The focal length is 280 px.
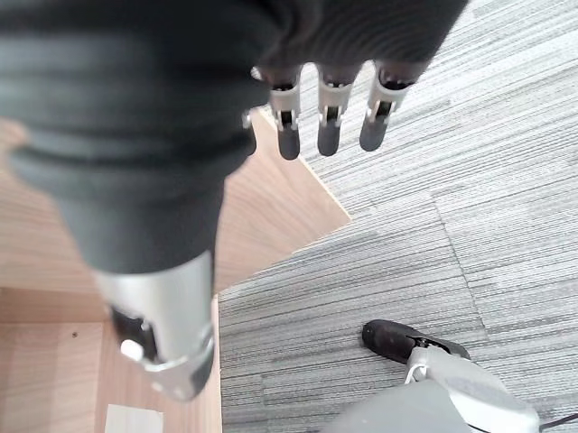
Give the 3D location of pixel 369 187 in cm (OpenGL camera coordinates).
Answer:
(25.9, 12.0, -78.4)

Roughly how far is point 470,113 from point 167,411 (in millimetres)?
925

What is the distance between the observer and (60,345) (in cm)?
50.3

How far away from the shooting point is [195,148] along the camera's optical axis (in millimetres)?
60

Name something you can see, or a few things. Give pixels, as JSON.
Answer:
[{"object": "carpet", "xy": [433, 234]}]

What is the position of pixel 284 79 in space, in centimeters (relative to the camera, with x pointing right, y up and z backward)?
(0.4, 6.6, -12.5)

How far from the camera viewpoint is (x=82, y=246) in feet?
0.226

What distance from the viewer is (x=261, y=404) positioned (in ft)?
2.274

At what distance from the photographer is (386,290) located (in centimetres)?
66.2

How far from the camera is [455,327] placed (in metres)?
0.581

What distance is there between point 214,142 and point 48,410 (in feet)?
2.039

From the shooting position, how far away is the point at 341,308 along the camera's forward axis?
692 millimetres

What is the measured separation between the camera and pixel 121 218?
0.063 m

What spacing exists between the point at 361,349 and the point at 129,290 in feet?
2.161

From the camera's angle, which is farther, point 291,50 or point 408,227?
point 408,227

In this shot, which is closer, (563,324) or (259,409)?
(563,324)

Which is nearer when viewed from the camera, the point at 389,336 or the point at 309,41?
the point at 309,41

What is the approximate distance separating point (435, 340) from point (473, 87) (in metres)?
0.644
